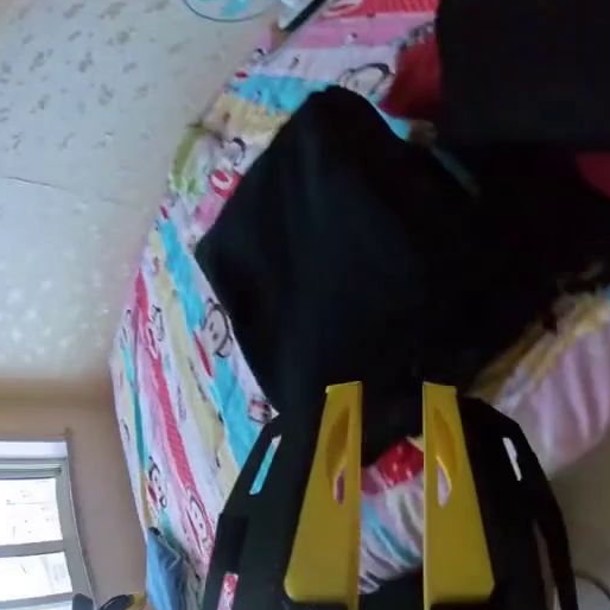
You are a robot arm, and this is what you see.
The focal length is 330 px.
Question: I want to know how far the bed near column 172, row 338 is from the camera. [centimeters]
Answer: about 109.1cm

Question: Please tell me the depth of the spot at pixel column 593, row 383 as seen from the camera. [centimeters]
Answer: about 25.3cm

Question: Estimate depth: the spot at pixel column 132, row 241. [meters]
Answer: about 1.583m

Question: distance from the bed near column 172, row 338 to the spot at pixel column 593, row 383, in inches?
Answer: about 44.2in

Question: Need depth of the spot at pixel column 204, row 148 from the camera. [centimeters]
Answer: about 121.0cm

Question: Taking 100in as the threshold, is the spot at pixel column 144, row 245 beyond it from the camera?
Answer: nope

